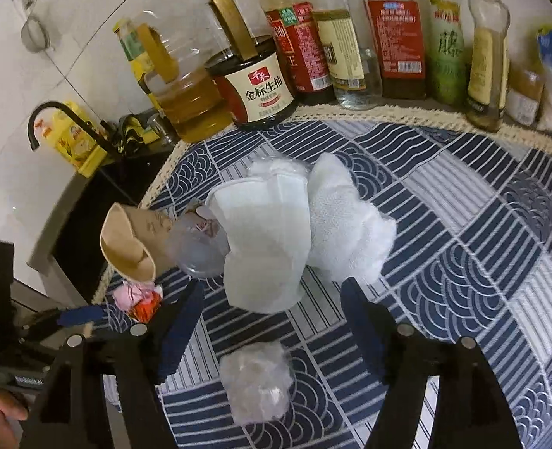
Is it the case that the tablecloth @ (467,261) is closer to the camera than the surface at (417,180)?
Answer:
yes
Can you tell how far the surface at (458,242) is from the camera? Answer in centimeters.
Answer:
15.0 cm
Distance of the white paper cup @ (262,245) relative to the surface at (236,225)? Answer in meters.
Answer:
0.020 m
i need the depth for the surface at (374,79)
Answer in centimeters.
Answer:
23.5 cm
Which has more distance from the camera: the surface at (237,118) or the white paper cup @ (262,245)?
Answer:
the surface at (237,118)
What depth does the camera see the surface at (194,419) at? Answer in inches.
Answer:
5.6 in
